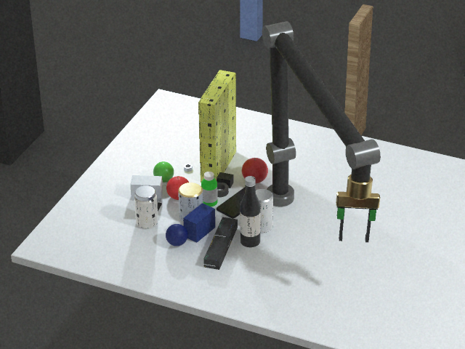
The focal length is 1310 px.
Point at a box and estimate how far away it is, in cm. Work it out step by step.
Location: (220, 243)
Edge pixels: (212, 239), (229, 247)
Apparent span = √((229 − 212)² + (247 − 239)²) = 19 px
Real span ≈ 5.5 cm
Distance = focal length × real span / apparent span = 1310 × 5.5 / 19 = 379.2 cm
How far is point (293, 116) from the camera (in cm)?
599.6
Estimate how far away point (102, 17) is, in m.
6.761
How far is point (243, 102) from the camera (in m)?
6.094
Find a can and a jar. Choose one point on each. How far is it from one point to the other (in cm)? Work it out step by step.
Can: pixel (189, 198), depth ≈ 393.2 cm
Jar: pixel (146, 207), depth ≈ 392.5 cm
Offset in the image plane ≈ 13.1 cm
Depth offset = 393.2 − 392.5 = 0.7 cm
Distance = √(offset in the image plane² + depth offset²) = √(13.1² + 0.7²) = 13.1 cm
